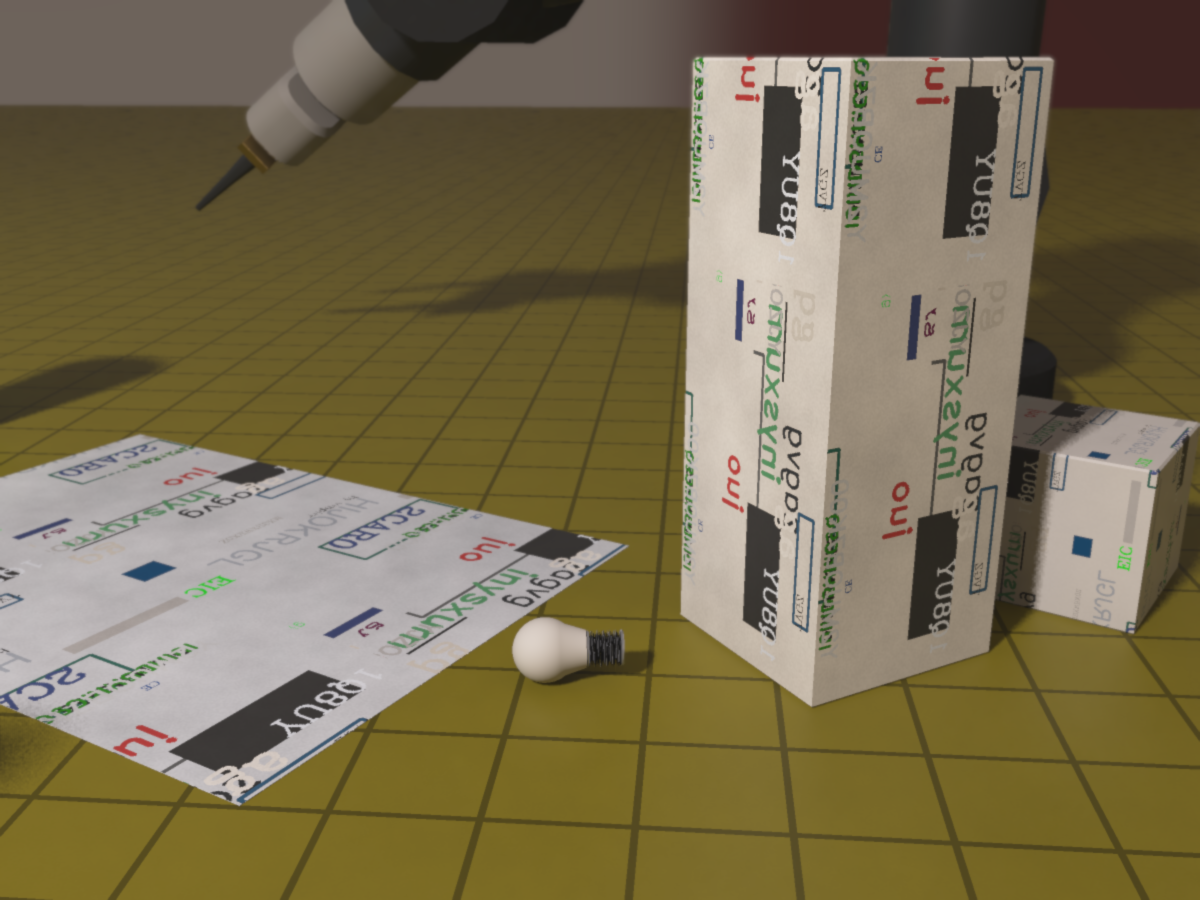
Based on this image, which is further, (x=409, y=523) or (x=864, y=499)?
(x=409, y=523)

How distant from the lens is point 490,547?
49.3cm

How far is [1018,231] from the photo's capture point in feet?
1.177

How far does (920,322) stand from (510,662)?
0.170 metres

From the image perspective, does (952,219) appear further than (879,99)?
Yes

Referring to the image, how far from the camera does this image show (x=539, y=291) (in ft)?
3.377

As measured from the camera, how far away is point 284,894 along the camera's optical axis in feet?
0.949

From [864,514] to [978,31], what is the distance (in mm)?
345

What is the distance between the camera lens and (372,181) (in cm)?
193.0

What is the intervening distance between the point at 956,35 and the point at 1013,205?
0.285 m

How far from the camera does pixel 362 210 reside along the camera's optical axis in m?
1.568

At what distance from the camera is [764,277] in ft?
1.178

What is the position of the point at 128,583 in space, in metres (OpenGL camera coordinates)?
(-0.179, -0.051, -0.459)

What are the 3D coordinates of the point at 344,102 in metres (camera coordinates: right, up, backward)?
(-0.149, 0.203, -0.708)

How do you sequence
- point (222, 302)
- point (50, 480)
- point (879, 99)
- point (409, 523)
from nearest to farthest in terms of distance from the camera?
point (879, 99) < point (409, 523) < point (50, 480) < point (222, 302)

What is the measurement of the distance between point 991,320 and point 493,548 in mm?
220

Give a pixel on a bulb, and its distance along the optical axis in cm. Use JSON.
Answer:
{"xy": [563, 649], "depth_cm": 37.8}

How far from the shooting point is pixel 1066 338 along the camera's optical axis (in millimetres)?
858
